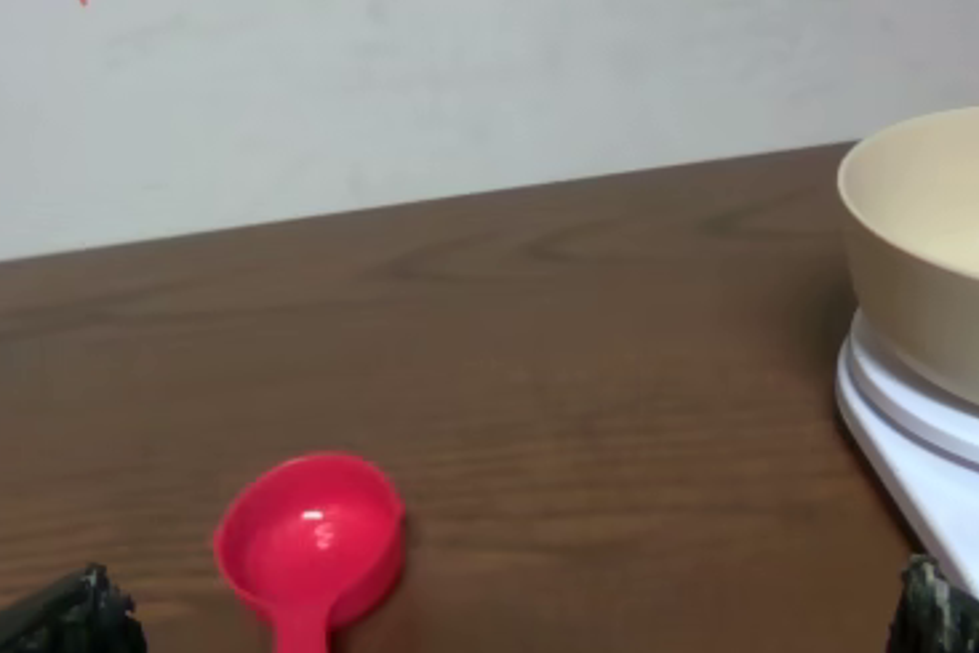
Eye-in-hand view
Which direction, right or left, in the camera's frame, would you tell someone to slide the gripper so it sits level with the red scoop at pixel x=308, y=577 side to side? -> Left
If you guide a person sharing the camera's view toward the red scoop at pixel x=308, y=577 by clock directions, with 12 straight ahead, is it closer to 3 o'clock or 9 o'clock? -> 9 o'clock
